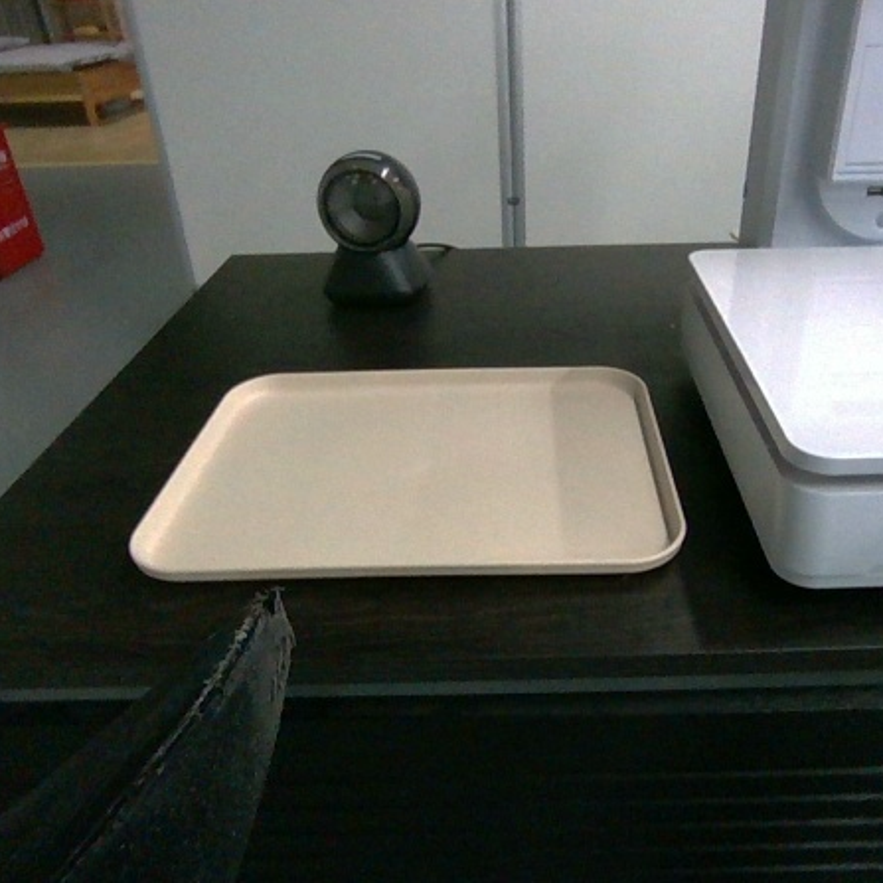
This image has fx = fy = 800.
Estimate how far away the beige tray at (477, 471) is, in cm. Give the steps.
Actual size ≈ 30.1 cm
Edges: (171, 477), (669, 468)
Size in pixels = √((669 − 171)² + (477 − 468)²) = 498 px
Depth = focal length × actual size ÷ size in pixels = 800 × 30.1 ÷ 498 = 48.4 cm
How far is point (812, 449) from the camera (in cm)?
35.5
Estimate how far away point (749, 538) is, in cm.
43.6
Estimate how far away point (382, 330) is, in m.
0.683
